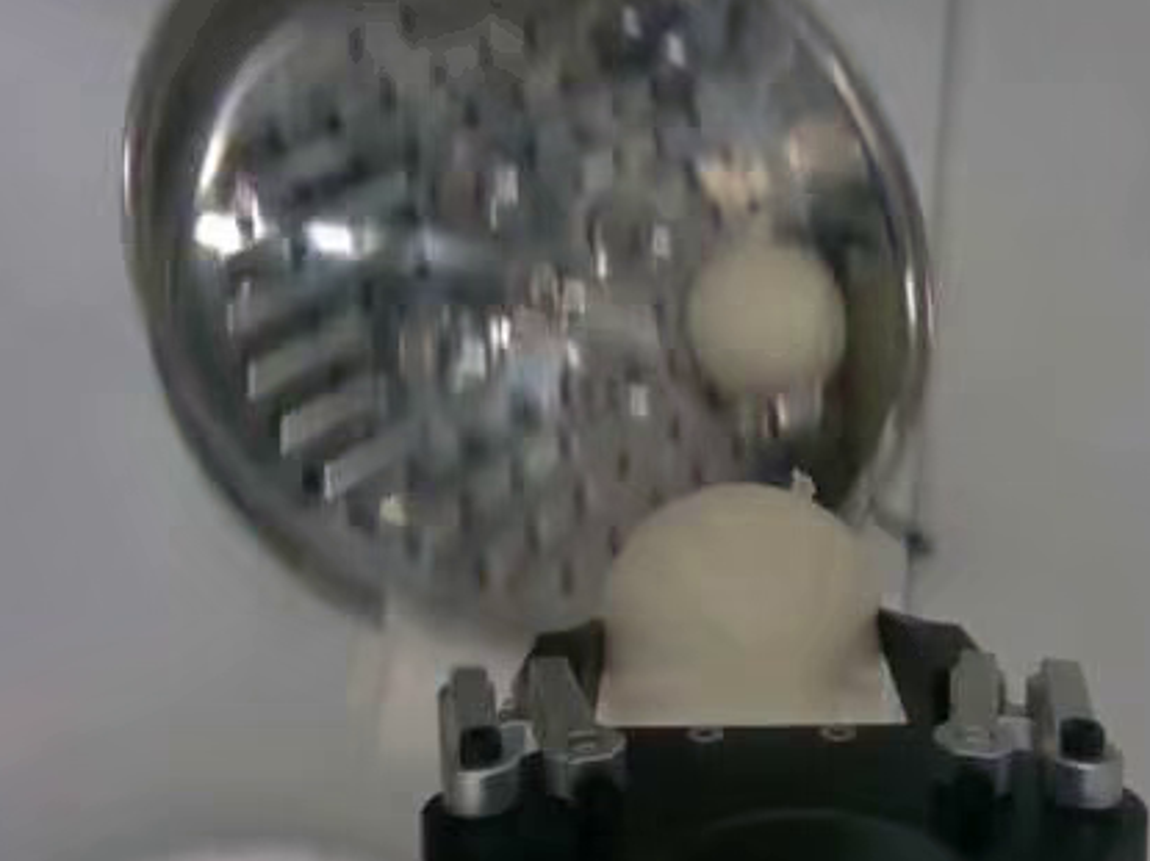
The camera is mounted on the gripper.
lens-to-baozi distance (inches) = 16
breadth of the baozi (inches) = 3
